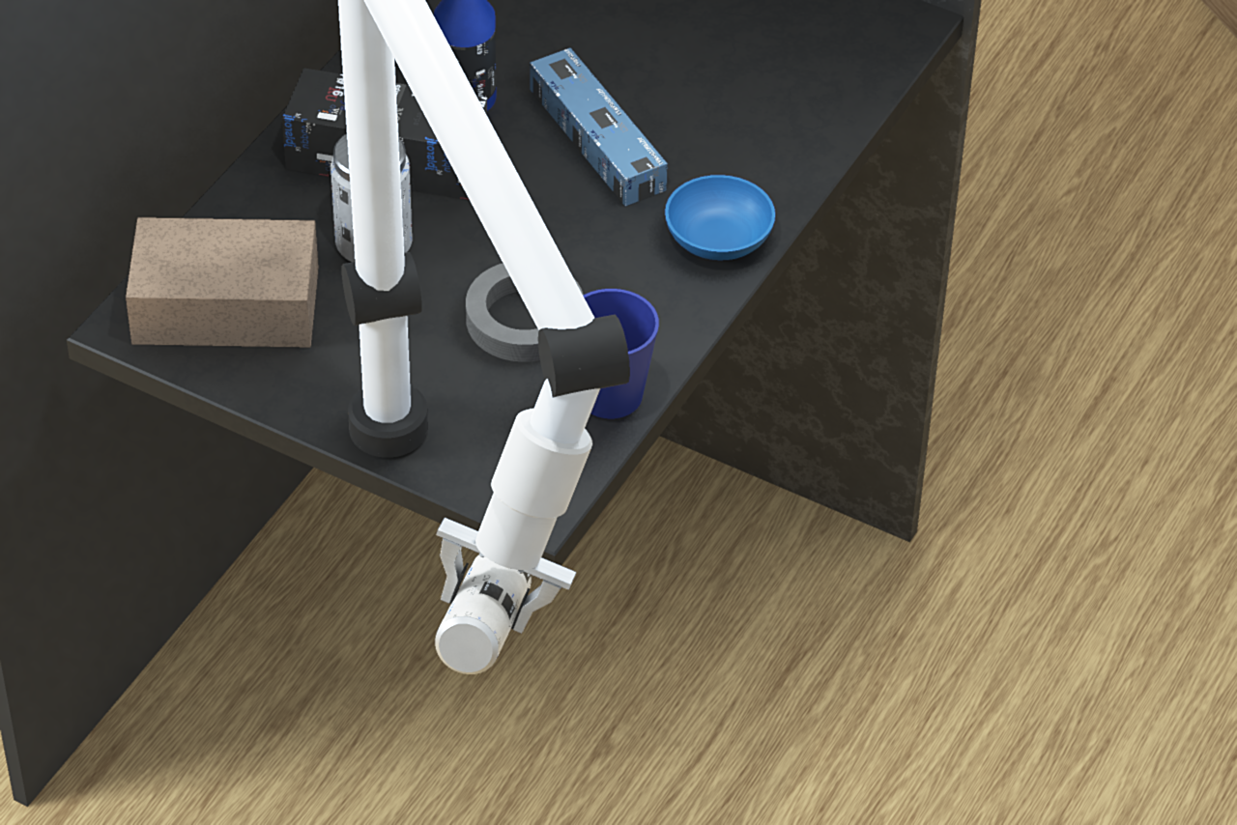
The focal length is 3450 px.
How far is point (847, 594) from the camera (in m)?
4.24
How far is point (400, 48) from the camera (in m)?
2.79
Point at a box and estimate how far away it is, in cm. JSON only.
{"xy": [598, 127], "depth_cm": 348.7}
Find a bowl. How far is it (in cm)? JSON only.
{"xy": [720, 216], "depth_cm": 345.1}
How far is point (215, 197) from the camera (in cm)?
346.5
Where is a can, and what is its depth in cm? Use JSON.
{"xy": [480, 616], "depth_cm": 281.0}
